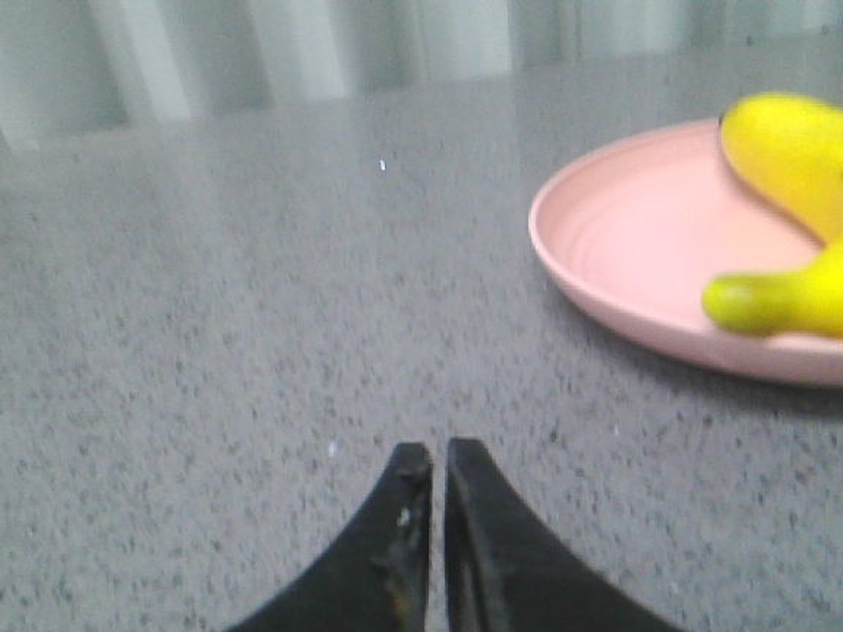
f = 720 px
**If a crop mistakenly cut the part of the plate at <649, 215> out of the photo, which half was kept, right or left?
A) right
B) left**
B

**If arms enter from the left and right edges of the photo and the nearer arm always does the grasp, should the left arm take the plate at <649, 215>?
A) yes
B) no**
B

